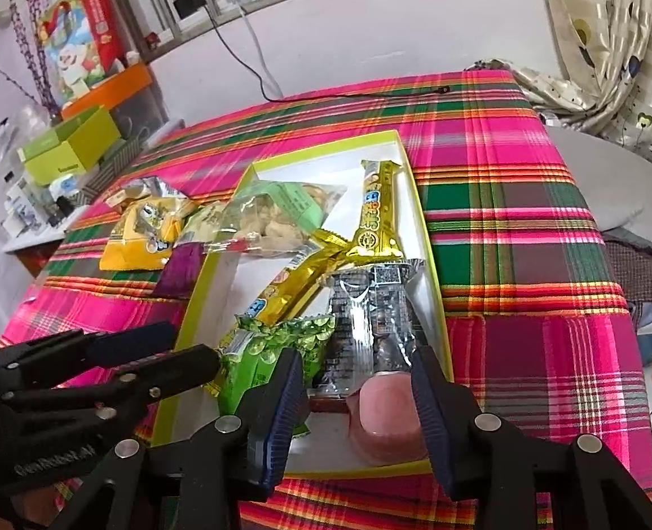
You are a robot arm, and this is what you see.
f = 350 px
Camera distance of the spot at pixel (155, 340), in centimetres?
18.8 centimetres.
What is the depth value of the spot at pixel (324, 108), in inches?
Somewhere near 20.1 inches.
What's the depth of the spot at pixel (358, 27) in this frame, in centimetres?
62.0 centimetres.
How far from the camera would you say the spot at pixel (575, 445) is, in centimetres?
I'd estimate 5.9 centimetres.
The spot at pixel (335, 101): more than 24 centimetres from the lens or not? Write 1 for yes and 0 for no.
1
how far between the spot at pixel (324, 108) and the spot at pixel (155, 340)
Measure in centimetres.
Estimated: 44.7 centimetres.
